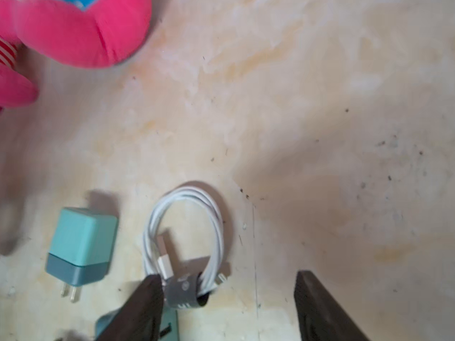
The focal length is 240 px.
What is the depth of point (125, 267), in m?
0.186
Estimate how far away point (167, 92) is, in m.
0.200
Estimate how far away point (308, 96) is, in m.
0.150
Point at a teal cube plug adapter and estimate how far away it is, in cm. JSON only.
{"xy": [79, 256], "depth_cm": 17.1}
